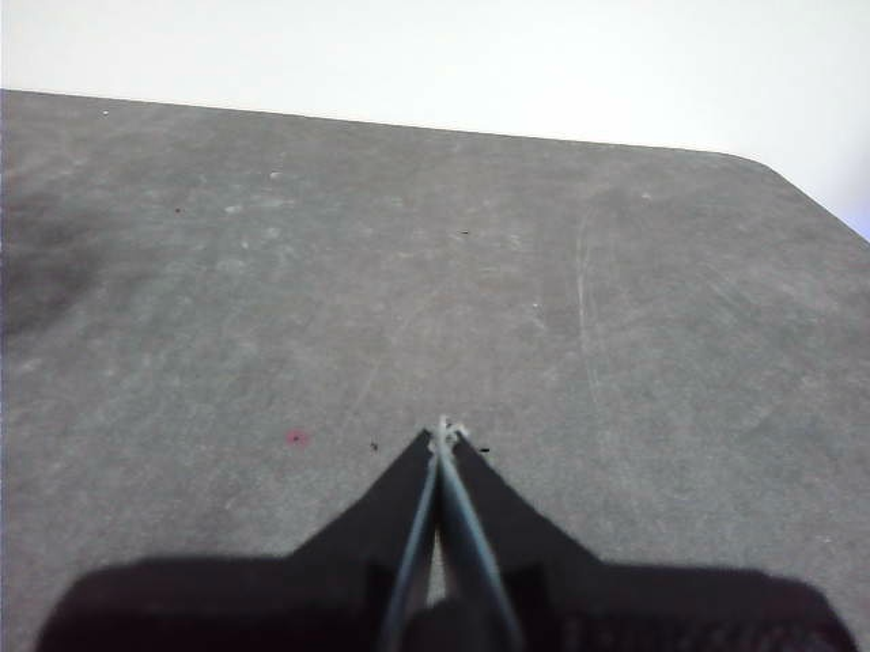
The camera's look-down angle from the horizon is 34 deg.
